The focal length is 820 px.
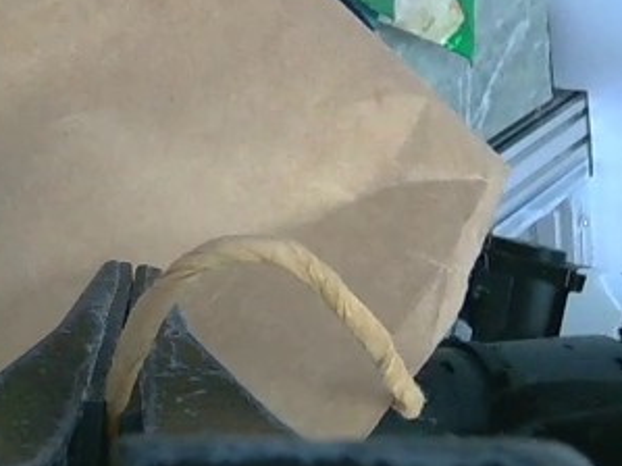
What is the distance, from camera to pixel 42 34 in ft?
0.568

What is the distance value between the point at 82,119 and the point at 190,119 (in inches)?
1.01

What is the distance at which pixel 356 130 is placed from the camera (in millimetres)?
208

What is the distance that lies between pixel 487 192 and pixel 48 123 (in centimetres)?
11.2

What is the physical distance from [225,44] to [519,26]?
2.017 ft

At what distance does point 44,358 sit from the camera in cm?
9.6

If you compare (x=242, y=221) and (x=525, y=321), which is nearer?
(x=242, y=221)

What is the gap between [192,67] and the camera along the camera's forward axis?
7.45 inches

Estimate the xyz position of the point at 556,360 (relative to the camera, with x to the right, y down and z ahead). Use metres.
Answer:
(0.074, 0.039, 0.270)

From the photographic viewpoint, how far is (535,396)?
0.839 feet

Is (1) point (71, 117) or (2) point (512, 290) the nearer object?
(1) point (71, 117)

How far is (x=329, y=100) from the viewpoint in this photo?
20.6 centimetres

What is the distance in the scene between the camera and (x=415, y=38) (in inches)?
25.66

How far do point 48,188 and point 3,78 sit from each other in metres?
0.027

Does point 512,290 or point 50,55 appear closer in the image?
point 50,55

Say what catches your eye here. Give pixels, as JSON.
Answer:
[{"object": "twisted paper handle", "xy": [315, 273]}]

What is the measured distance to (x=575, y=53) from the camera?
0.853m

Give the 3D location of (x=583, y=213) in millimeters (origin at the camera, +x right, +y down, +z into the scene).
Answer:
(280, -23, 913)
